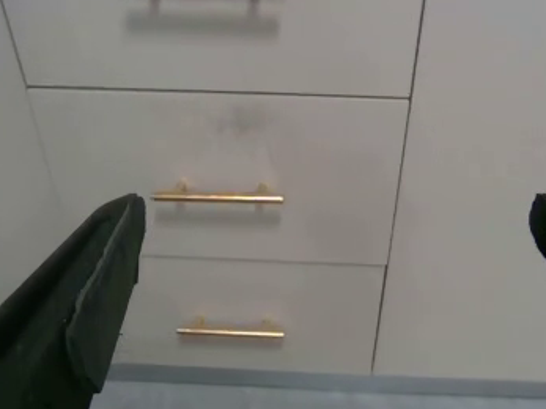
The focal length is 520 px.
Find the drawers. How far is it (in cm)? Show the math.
Position in the image: (217, 142)
Endpoints: (52, 172), (396, 182)
Apparent size = sqrt((396 - 52)^2 + (182 - 172)^2) = 344 px
Physical size: about 39.4 cm
Depth = focal length * physical size / apparent size = 520 * 39.4 / 344 = 59.6 cm
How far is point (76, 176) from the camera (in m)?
0.59
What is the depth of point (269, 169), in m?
0.58
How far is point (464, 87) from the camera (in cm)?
51.9
